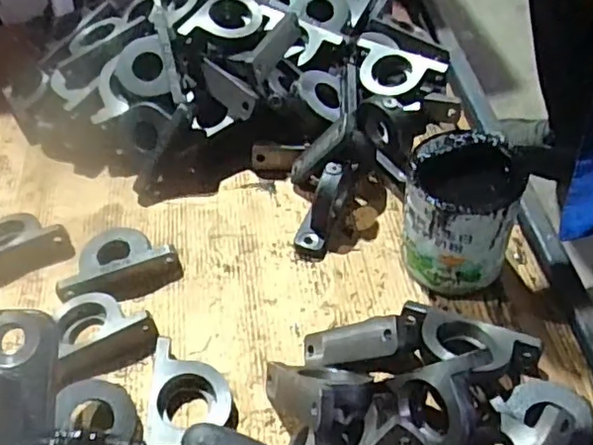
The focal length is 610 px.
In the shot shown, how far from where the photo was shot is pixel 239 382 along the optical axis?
701mm

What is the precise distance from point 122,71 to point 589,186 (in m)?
0.659

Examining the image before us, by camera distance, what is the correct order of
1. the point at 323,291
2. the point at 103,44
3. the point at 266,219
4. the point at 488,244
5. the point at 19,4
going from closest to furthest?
the point at 488,244 < the point at 323,291 < the point at 266,219 < the point at 103,44 < the point at 19,4

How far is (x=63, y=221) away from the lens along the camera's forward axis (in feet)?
2.833

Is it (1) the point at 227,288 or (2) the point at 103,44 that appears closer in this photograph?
(1) the point at 227,288

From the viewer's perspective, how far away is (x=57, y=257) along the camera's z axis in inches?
32.88

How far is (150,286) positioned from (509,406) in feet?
1.488

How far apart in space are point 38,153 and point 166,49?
0.973ft

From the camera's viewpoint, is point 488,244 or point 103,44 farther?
point 103,44

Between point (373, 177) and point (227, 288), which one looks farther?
point (373, 177)

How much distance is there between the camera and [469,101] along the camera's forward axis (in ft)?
3.337

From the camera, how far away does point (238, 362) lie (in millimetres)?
717

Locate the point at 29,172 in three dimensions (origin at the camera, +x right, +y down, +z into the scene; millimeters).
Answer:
(-418, -78, 962)

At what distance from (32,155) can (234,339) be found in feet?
1.641

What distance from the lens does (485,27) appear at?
51.62 inches

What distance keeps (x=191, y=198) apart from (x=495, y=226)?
43.9 cm

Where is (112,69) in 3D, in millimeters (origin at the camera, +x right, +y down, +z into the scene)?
(-267, -222, 892)

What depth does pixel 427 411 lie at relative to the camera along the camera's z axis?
0.660 m

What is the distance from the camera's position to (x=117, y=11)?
1.022 metres

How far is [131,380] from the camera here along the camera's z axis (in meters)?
0.716

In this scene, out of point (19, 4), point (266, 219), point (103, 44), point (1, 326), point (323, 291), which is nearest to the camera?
point (1, 326)

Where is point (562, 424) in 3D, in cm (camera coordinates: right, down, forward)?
(24.6, 18.7, 56.8)

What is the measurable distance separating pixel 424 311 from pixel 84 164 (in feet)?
1.864
